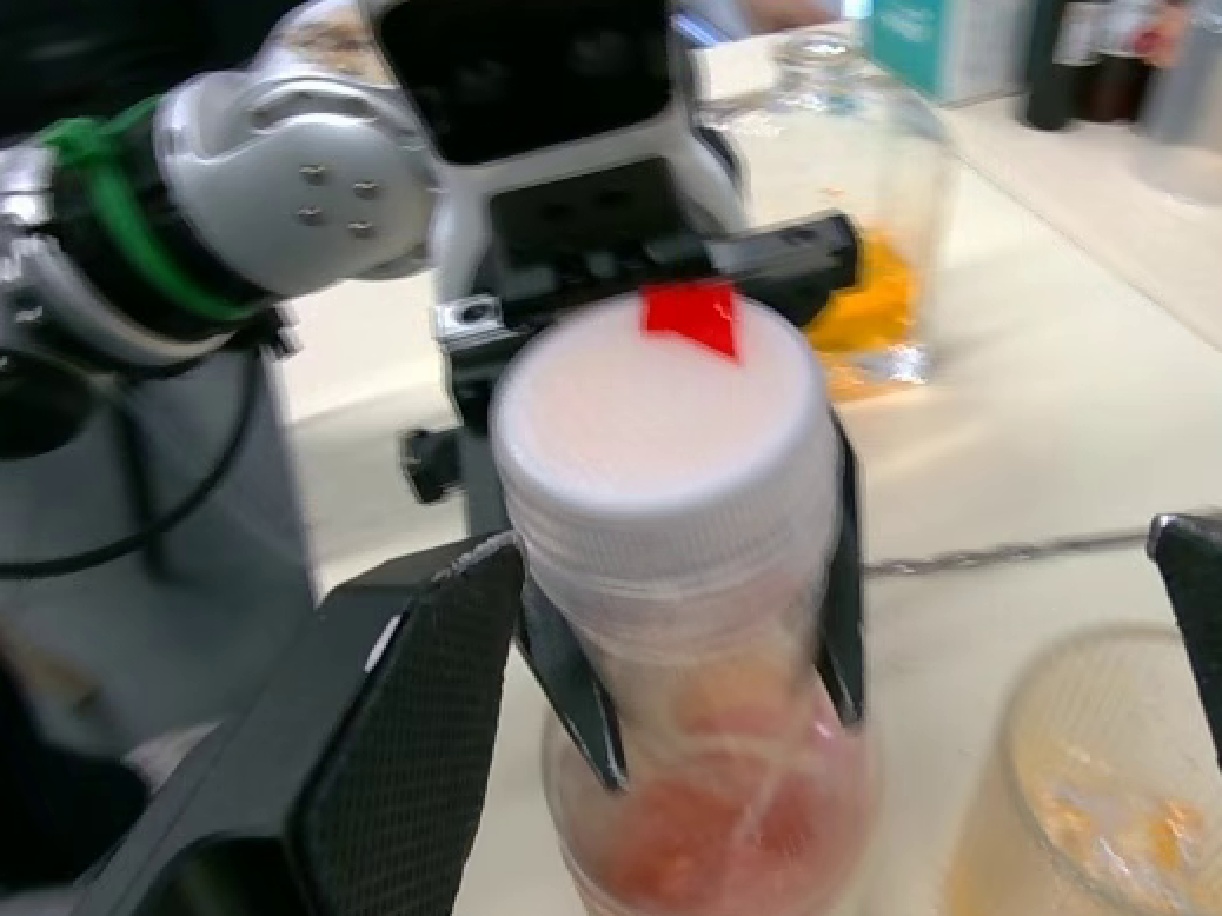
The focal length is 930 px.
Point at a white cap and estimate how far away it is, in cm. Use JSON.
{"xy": [669, 469], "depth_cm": 9.4}
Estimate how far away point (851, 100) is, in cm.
32.0
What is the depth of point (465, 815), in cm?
8.2
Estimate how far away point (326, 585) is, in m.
0.32
